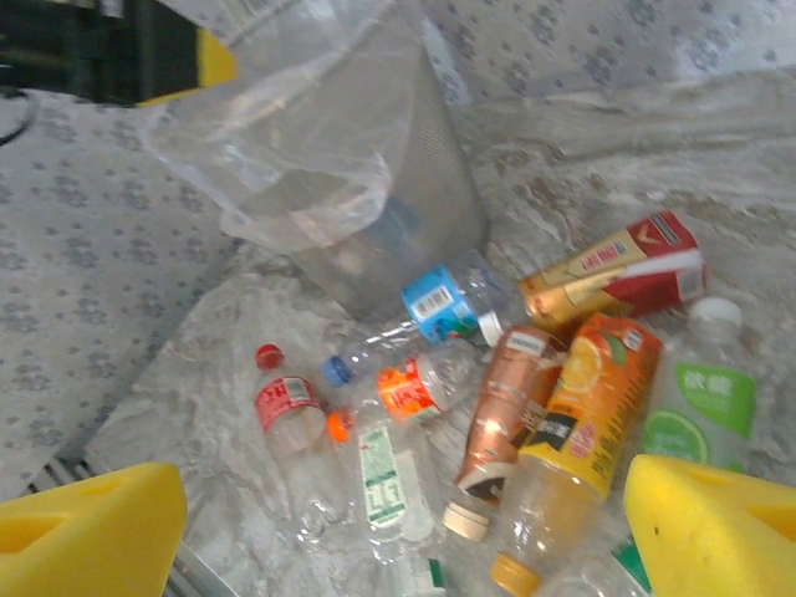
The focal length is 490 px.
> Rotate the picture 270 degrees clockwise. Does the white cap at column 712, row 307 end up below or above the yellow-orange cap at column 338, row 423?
above
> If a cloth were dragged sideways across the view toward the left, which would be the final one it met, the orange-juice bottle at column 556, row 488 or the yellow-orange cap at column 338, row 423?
the yellow-orange cap
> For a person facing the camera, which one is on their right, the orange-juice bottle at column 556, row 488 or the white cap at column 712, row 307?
the orange-juice bottle
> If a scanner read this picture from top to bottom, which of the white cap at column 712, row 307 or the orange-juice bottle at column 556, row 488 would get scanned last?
the orange-juice bottle
